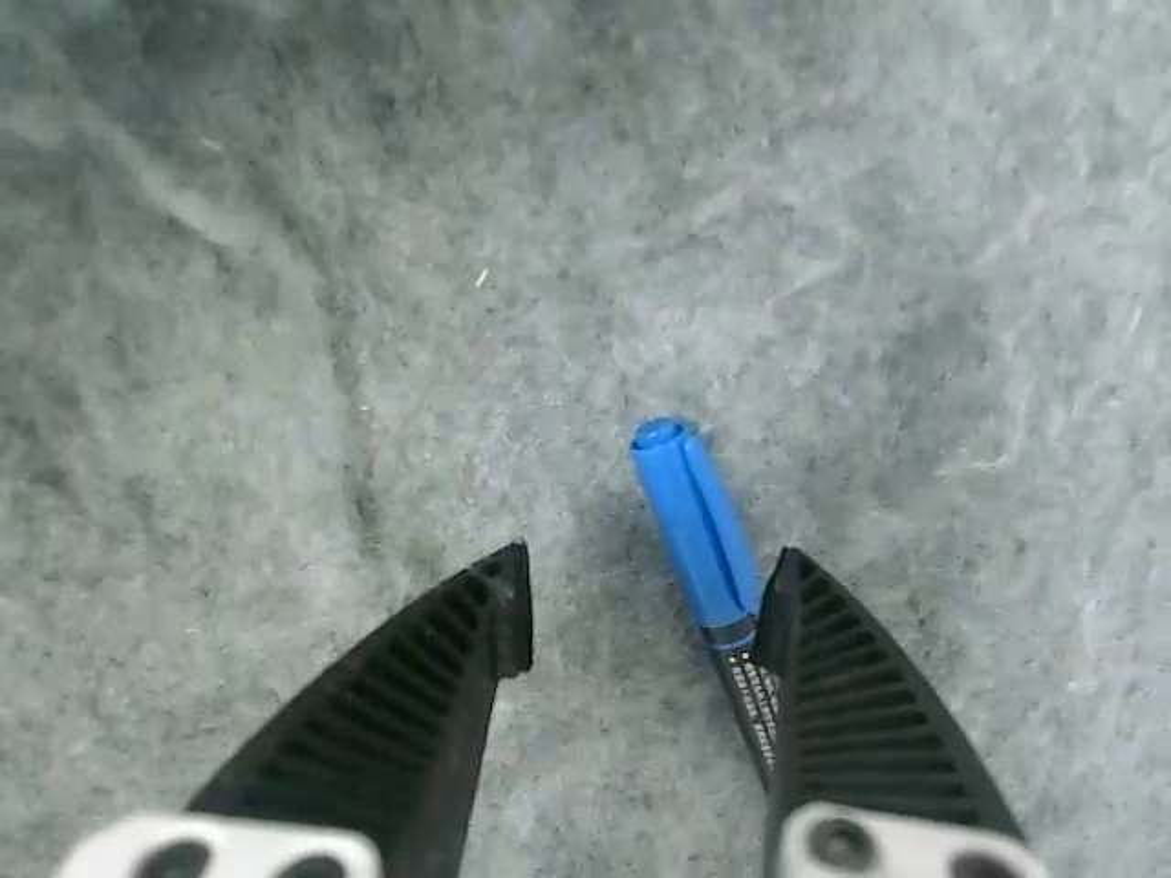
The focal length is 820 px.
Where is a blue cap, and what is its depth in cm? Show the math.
Pixel: (692, 507)
Opposite edges: (669, 544), (737, 517)
Size in the image = sqrt((737 - 669)^2 + (544 - 517)^2) = 73 px
Real size ≈ 1.4 cm
Depth = focal length * real size / size in the image = 820 * 1.4 / 73 = 15.7 cm
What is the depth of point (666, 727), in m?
0.170
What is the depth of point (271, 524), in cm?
14.7
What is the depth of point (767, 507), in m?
0.163
